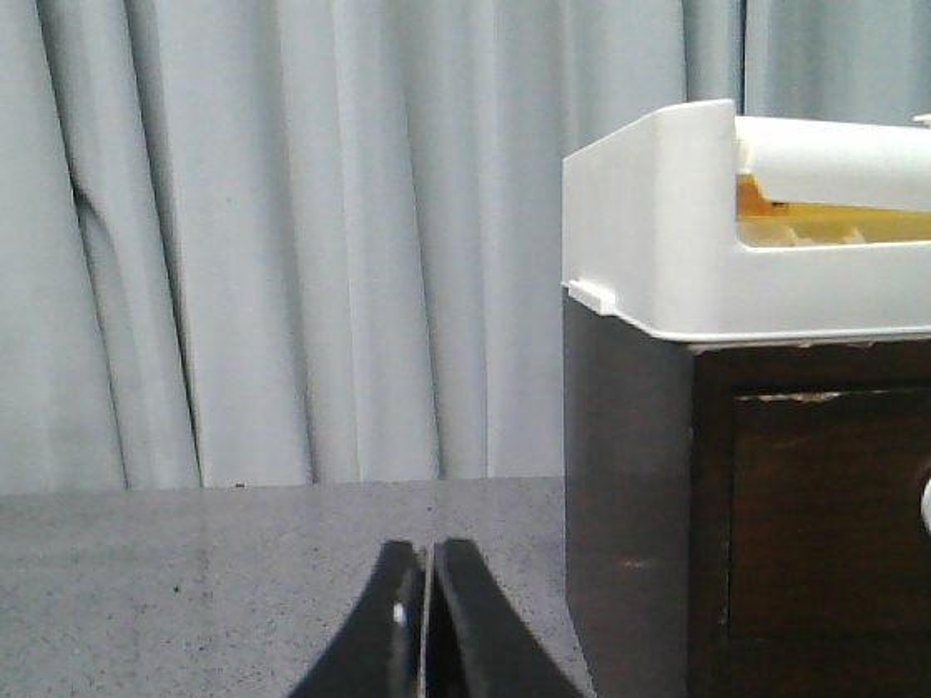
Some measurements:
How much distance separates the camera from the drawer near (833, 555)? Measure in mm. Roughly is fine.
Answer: The z-distance from the camera to the drawer near (833, 555) is 252mm.
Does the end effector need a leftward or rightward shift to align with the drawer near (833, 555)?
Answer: From the hand's current position, the drawer near (833, 555) is to the right.
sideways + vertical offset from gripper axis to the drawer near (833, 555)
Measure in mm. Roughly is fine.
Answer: The sideways and vertical offset from the gripper's axis to the drawer near (833, 555) is 126mm right and 71mm down.
